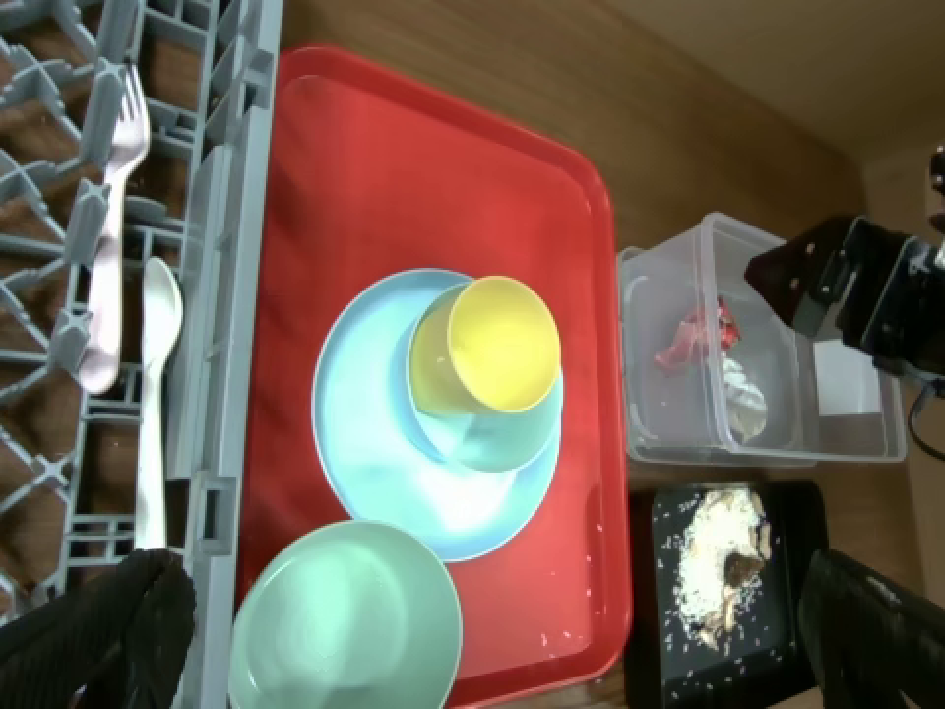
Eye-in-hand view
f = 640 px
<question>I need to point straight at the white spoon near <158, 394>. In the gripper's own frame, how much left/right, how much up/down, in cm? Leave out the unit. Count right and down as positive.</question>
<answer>[-15.7, 7.4]</answer>
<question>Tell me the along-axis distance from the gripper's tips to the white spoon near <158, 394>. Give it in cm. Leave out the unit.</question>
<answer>18.6</answer>
